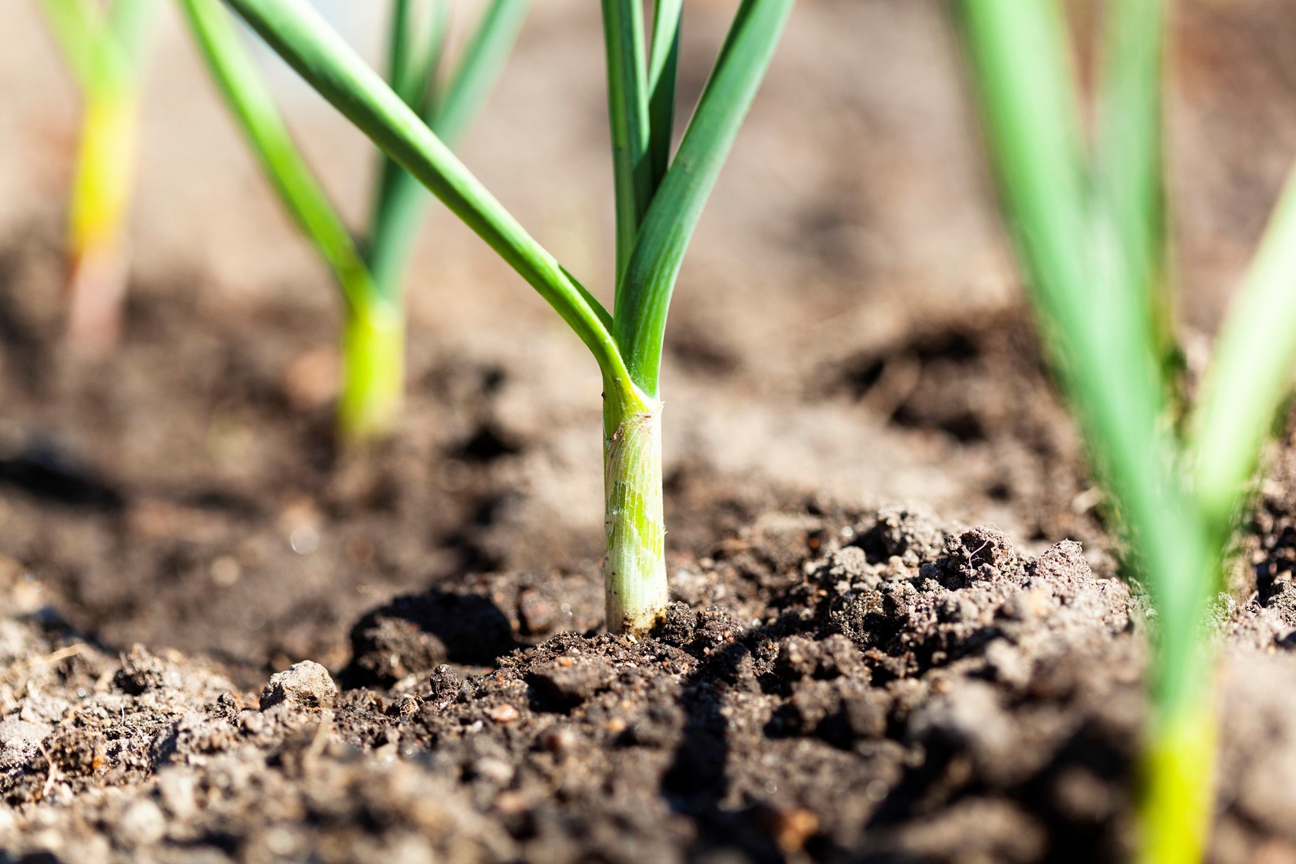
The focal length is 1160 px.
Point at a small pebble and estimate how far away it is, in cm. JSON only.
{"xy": [301, 687], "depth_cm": 18.5}
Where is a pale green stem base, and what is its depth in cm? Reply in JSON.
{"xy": [634, 517], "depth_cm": 18.2}
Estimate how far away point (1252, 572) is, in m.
0.204
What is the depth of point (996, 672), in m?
0.153
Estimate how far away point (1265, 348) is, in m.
0.135
